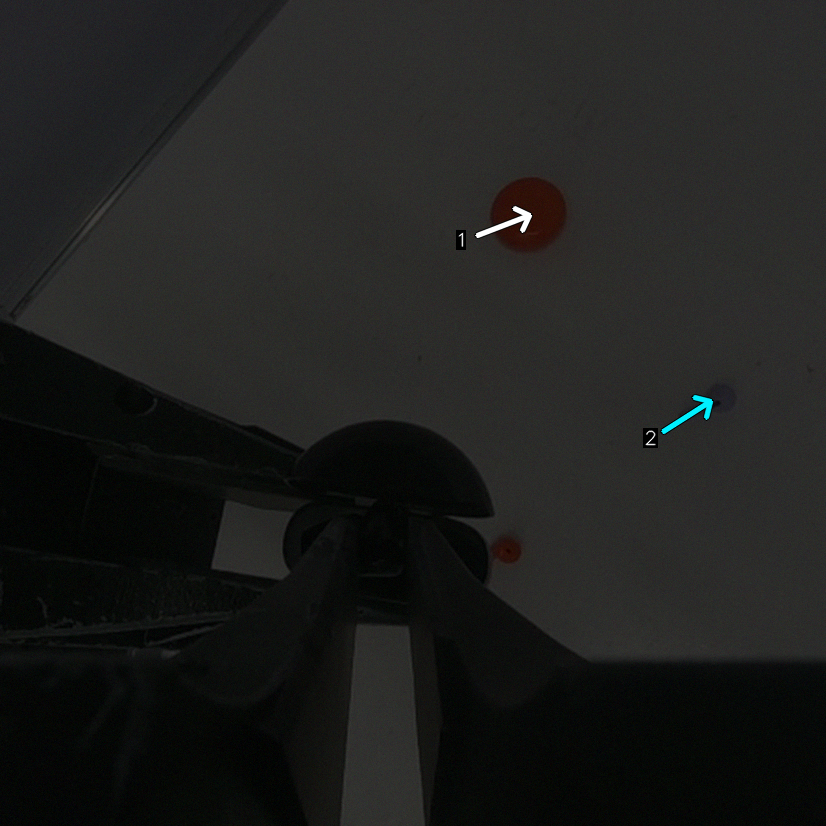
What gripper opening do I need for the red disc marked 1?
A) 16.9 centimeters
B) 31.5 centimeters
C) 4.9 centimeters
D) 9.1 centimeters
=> C
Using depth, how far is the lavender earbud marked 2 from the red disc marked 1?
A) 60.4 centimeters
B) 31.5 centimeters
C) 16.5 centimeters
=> C
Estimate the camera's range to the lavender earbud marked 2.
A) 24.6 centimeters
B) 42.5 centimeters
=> B
